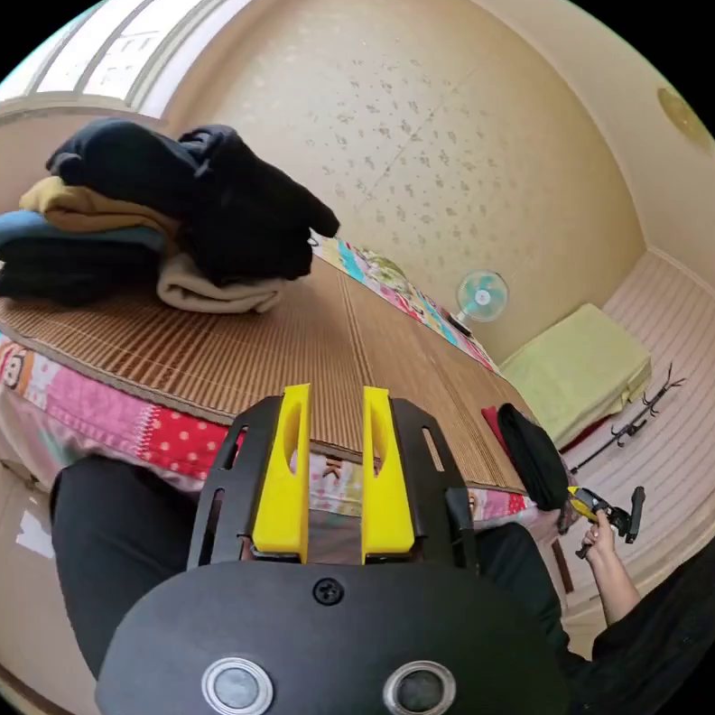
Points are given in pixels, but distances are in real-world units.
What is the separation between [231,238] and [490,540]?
0.762 meters

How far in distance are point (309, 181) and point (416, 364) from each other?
141.0 centimetres

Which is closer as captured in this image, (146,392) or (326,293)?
(146,392)

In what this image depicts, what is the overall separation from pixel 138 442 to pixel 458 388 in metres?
0.837

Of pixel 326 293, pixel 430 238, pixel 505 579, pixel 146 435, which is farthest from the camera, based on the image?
pixel 430 238

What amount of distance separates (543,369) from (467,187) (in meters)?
1.661

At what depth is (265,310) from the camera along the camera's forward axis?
0.464 meters

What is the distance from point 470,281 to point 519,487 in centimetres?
147.2

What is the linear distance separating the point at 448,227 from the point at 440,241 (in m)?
0.118

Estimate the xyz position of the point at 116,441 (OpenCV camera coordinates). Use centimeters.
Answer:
(-24.5, 7.5, 17.5)

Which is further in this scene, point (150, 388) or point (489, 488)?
point (489, 488)

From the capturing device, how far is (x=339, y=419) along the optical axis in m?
0.361

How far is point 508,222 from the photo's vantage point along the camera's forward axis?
1639mm

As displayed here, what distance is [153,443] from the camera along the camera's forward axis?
0.196m

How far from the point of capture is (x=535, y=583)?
0.971 feet

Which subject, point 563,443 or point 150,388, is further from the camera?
point 563,443

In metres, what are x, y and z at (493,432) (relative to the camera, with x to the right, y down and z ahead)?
(0.432, 0.224, 0.715)

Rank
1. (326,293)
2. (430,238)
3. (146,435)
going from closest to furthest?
(146,435)
(326,293)
(430,238)

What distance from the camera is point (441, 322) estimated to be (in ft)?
5.018

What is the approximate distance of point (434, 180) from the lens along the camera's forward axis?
1471 mm

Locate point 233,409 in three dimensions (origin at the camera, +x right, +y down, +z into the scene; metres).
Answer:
(-0.141, 0.056, 0.263)

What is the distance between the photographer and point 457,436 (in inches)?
21.71

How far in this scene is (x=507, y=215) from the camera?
1608mm
